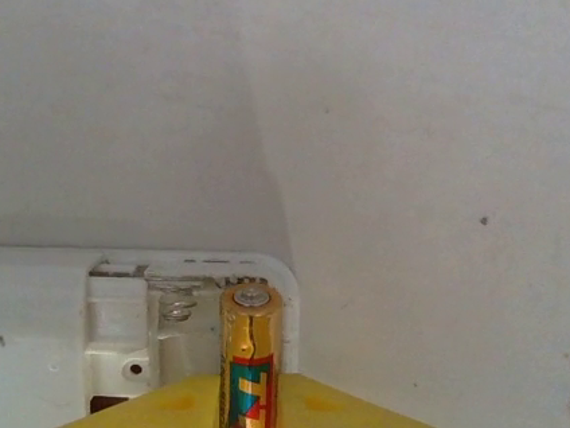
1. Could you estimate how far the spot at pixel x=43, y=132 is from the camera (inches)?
Its depth is about 3.7 inches.
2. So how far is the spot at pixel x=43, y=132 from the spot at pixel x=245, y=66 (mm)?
Approximately 39 millimeters.
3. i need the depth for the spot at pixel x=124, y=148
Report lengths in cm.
The spot at pixel x=124, y=148 sits about 9.5 centimeters away.
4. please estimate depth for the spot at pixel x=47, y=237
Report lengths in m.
It's about 0.098 meters away.
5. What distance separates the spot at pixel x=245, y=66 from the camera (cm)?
About 9.2 centimeters from the camera.
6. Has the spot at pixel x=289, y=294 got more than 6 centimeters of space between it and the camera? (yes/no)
Yes
